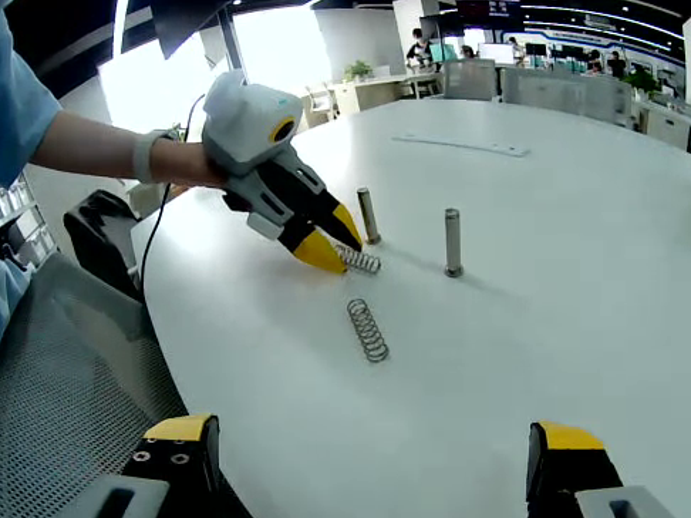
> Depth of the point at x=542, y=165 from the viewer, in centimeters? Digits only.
39.7
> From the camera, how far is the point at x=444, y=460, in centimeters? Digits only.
13.1
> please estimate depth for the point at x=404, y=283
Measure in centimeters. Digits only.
25.4
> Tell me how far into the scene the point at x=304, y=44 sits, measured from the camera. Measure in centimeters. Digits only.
390.9
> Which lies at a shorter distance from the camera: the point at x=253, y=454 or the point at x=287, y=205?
point at x=253, y=454
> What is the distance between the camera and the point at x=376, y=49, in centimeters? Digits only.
441.6
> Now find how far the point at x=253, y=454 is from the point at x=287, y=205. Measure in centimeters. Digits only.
21.6
